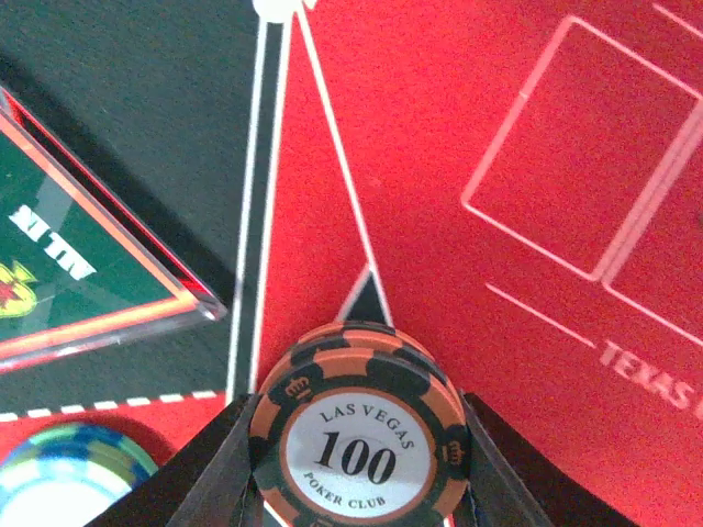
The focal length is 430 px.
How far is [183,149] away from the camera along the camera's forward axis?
91mm

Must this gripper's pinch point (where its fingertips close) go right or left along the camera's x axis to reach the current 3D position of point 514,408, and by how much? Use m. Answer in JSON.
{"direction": "right", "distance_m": 0.037}

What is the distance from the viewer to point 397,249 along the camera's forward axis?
3.69 inches

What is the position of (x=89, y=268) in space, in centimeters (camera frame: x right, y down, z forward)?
(-5.5, 0.1, 8.9)

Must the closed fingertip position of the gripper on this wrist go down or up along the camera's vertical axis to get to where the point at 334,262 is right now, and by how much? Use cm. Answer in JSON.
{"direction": "up", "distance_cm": 3.5}

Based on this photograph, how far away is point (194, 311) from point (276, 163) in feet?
0.119

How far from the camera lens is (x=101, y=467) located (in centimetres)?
9.0

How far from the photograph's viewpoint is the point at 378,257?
0.094 m

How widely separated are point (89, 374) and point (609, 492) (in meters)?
0.124

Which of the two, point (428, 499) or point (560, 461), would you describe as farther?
point (560, 461)

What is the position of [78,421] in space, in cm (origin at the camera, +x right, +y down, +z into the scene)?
(-6.2, 3.6, 9.7)

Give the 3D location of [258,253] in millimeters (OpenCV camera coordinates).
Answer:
(-20, -2, 93)

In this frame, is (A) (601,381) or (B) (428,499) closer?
(B) (428,499)

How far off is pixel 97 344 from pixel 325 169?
6.3cm

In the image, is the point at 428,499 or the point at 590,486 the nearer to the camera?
the point at 428,499

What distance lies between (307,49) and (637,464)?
12.1 centimetres

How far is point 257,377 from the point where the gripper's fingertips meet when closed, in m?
0.024

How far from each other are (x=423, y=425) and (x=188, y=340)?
0.054m

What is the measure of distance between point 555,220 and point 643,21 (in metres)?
0.045

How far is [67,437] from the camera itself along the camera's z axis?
94 mm

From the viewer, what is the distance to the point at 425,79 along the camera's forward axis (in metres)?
0.090

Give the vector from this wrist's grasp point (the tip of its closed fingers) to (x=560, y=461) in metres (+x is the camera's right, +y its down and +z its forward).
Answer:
(0.048, 0.012, 0.005)

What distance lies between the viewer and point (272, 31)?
88mm

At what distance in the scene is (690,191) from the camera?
0.305 feet

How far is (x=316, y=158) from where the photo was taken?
91 mm
